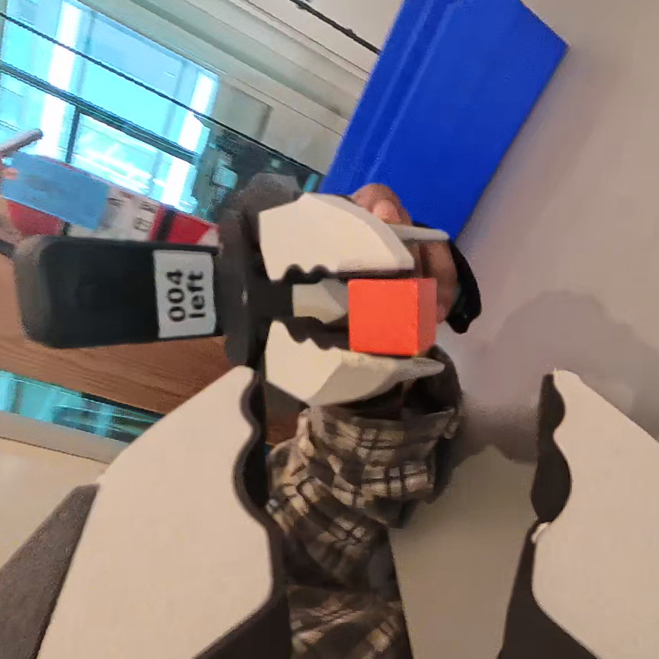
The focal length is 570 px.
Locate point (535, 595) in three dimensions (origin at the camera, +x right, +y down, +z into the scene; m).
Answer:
(0.026, 0.034, 0.065)

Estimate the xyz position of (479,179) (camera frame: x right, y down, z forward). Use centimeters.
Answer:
(13.9, -13.0, 52.0)

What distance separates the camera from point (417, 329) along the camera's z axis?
0.158 meters

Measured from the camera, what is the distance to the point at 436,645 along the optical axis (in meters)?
0.339

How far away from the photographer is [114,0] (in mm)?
4561

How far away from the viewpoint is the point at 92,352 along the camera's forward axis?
85.5 centimetres

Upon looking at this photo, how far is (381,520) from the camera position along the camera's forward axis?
43.2 centimetres

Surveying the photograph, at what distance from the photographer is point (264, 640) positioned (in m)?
0.067

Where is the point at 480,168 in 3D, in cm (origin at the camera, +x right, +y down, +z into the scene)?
(13.8, -13.8, 51.4)

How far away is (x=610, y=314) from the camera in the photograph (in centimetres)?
30.7

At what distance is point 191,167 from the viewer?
499.7cm

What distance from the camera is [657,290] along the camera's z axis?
11.10 inches
